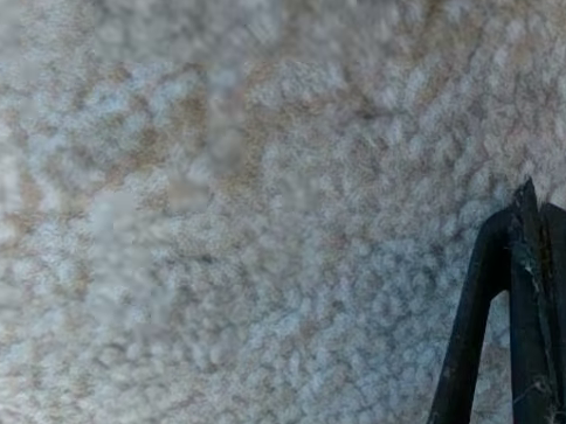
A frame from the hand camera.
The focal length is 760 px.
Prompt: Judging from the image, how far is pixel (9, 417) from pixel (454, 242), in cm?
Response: I'd say 10.0 cm.

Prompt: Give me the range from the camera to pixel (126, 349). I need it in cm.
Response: It's 16.5 cm away.

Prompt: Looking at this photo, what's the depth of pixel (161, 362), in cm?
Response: Maybe 16.7 cm.

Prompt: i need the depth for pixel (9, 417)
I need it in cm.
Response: Roughly 17.3 cm from the viewpoint.

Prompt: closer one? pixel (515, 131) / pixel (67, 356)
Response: Going with pixel (515, 131).

